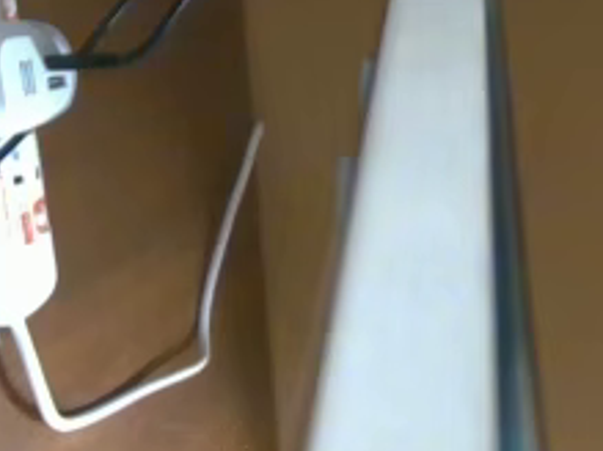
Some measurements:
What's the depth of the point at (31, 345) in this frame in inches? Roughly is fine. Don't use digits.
Twenty-one inches
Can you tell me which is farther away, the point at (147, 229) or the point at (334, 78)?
The point at (334, 78)
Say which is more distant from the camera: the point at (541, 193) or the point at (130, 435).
The point at (541, 193)
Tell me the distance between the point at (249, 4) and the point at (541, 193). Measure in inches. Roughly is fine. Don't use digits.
Twelve inches
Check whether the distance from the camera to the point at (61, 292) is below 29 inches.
Yep
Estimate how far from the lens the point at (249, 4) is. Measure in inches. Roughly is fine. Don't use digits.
Thirty-two inches
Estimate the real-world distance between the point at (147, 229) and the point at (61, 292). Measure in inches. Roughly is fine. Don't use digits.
Four inches
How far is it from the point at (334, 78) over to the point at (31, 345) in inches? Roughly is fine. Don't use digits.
Fifteen inches
